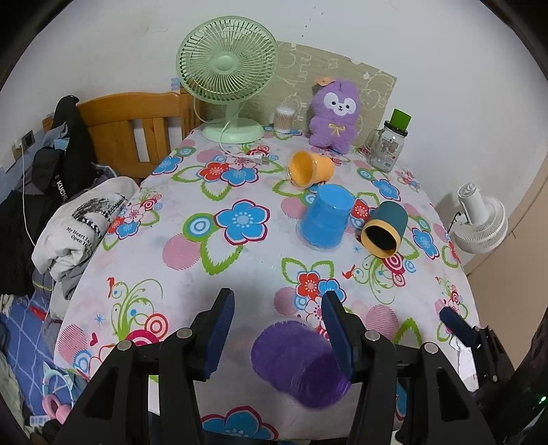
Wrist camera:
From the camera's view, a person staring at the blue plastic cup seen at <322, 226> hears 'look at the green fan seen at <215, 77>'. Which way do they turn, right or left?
left
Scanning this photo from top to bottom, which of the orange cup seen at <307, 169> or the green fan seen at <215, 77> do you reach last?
the orange cup
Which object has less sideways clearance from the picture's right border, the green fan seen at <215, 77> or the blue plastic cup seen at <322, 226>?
the blue plastic cup
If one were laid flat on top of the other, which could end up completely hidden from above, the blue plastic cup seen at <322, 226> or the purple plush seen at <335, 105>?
the blue plastic cup
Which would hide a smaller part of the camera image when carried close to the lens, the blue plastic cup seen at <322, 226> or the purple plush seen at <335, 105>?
the blue plastic cup
